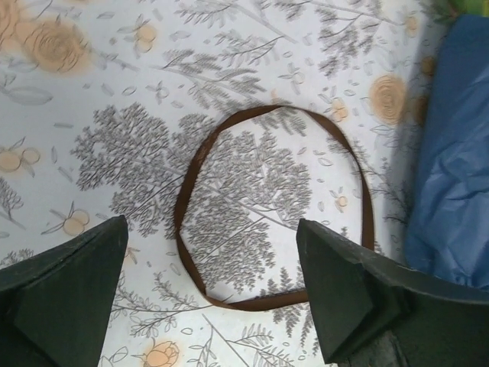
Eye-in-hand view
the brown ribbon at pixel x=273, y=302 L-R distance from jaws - 4.0 cm right
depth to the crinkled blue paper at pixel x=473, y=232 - 21.7 cm
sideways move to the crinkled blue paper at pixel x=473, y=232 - 17.3 cm right
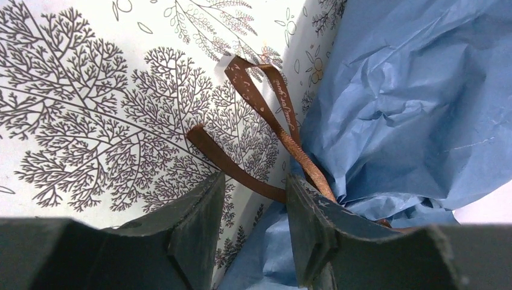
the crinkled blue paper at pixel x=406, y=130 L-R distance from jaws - 9.0 cm right
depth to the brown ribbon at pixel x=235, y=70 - 14.2 cm
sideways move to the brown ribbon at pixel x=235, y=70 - 1.0 cm left
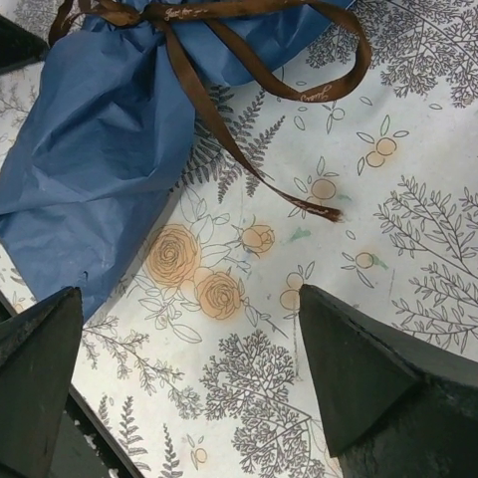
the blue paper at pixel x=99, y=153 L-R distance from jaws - 4.7 cm left
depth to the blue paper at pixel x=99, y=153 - 22.2 cm
